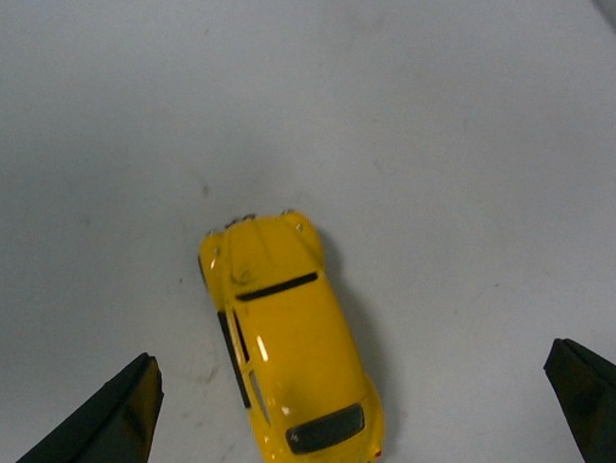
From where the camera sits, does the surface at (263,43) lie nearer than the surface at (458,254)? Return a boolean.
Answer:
false
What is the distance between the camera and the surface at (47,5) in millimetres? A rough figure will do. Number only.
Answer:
256
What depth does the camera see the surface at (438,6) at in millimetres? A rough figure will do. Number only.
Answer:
286
